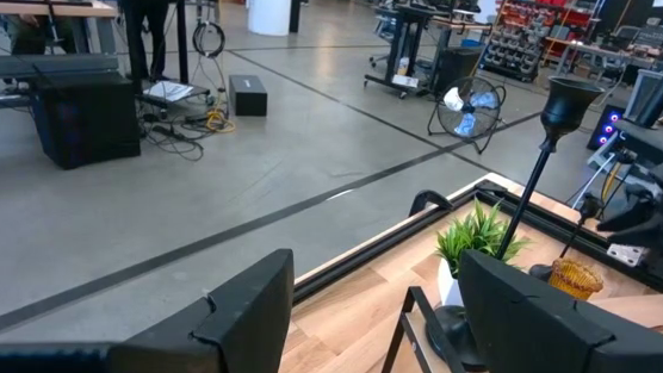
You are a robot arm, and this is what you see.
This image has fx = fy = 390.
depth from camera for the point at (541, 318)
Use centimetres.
6.8 centimetres
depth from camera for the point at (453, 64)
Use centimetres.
451.2 centimetres
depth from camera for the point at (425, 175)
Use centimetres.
302.4 centimetres
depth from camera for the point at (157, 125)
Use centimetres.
309.0 centimetres
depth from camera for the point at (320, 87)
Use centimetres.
458.8 centimetres
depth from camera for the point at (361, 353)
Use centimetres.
50.4 centimetres
